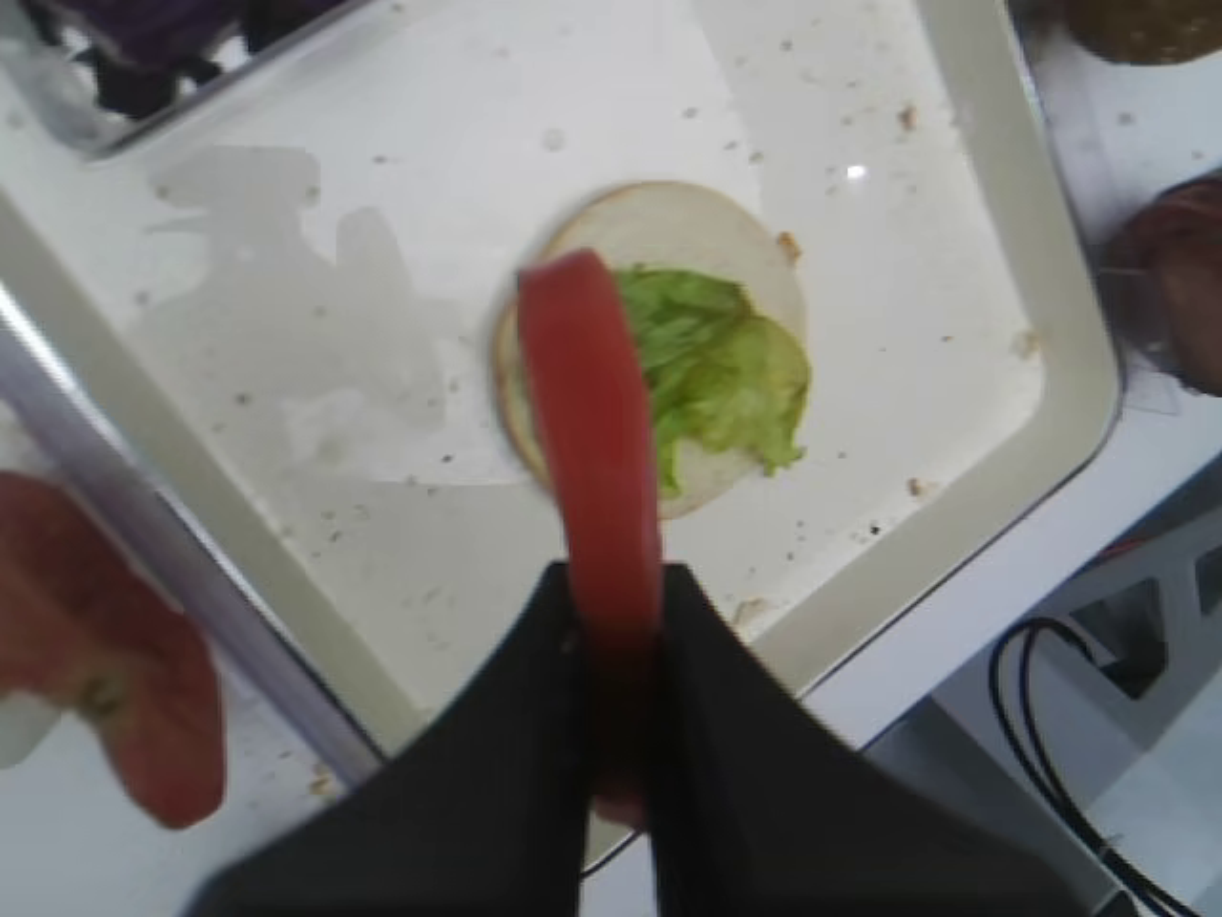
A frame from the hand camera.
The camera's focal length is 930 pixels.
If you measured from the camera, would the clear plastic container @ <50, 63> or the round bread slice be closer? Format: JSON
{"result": "clear plastic container"}

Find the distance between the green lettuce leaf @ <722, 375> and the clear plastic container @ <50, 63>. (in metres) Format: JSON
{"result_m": 0.177}

